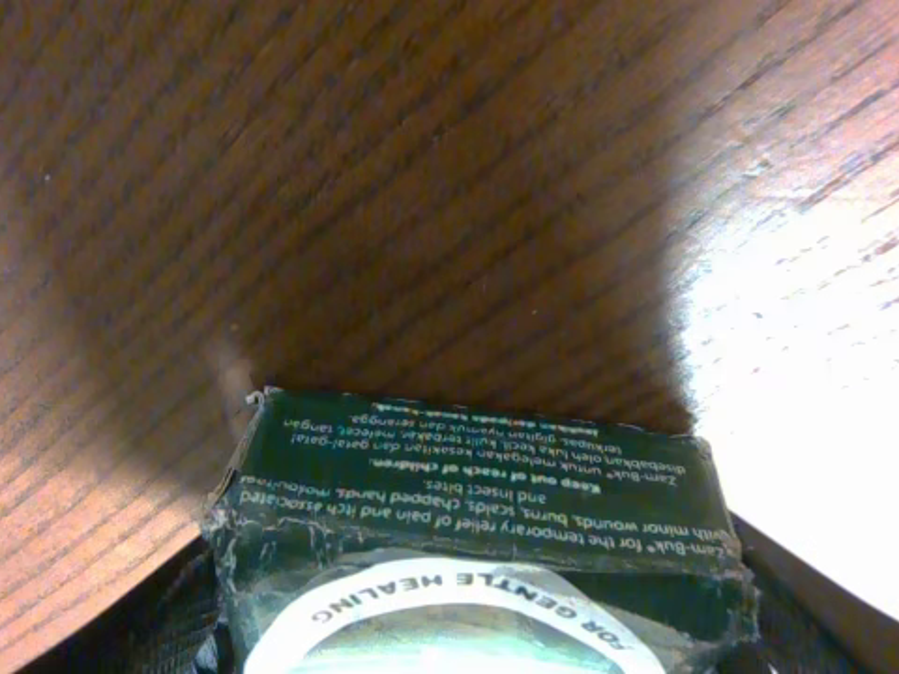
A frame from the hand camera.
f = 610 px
1. I'm teleoperating. How do I nudge the gripper in its own frame to get to the green packet? Tell me briefly.
0.001 m to the left, 0.025 m up and 0.023 m back in the gripper frame.
